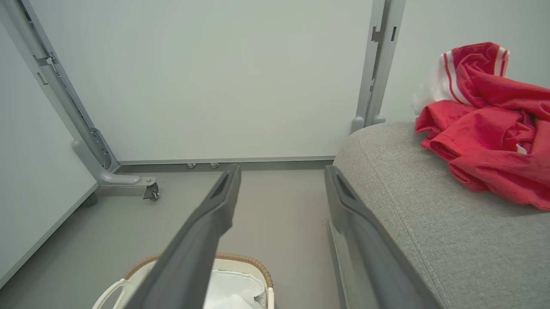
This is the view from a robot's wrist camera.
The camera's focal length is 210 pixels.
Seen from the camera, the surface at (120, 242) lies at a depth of 63.6cm.
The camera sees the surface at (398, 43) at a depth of 58.4cm.
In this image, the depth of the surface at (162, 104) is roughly 71.6cm.
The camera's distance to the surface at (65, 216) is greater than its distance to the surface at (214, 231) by 54.8cm.
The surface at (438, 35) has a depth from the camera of 56.3cm.
